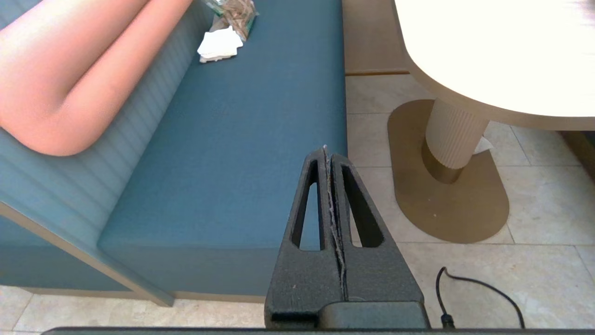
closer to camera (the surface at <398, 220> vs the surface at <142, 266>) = the surface at <142, 266>
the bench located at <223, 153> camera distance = 29.0 inches
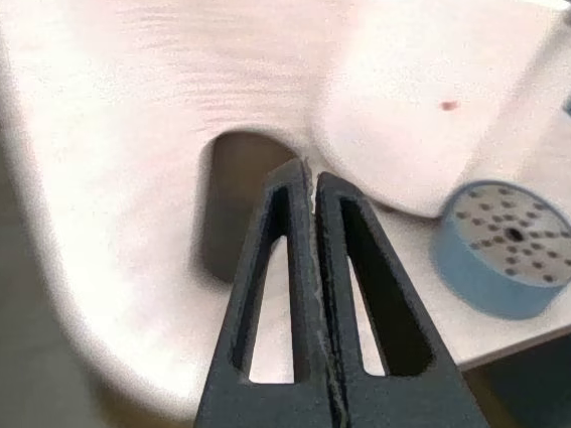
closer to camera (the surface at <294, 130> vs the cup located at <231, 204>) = the cup located at <231, 204>
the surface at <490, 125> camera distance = 22.1 inches
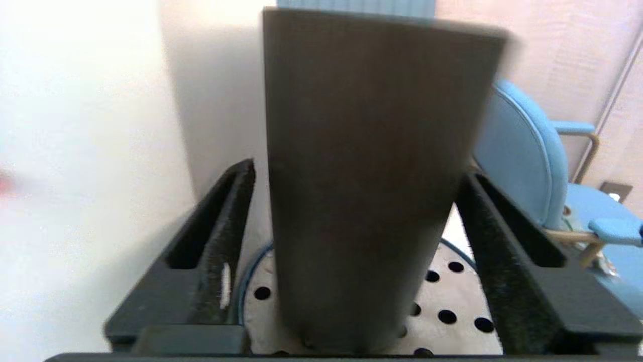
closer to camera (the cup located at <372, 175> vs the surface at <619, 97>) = the cup located at <372, 175>
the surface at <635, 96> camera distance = 37.7 inches
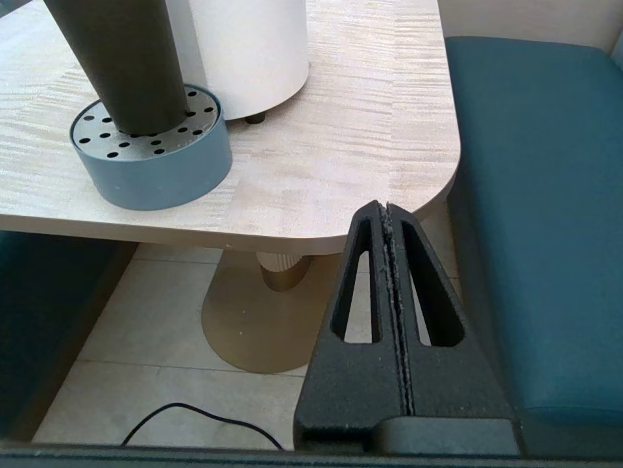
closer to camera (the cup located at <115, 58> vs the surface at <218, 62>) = the cup located at <115, 58>
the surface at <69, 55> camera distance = 22.4 inches
